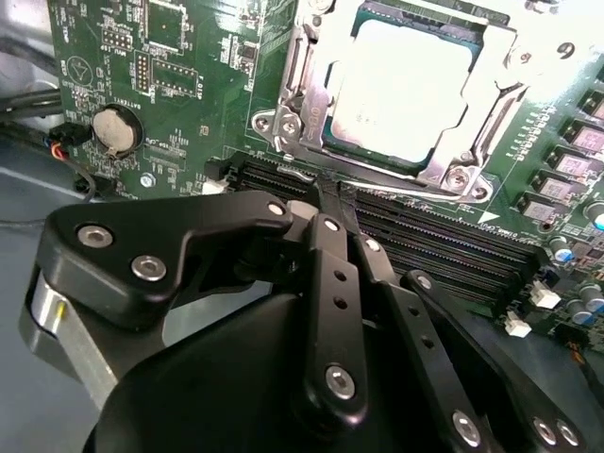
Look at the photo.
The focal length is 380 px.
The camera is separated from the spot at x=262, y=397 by 0.062 meters.
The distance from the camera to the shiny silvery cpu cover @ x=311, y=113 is 0.143 meters.
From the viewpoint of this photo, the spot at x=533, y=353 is 0.177 meters away.
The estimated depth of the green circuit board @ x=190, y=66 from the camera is 0.151 meters.
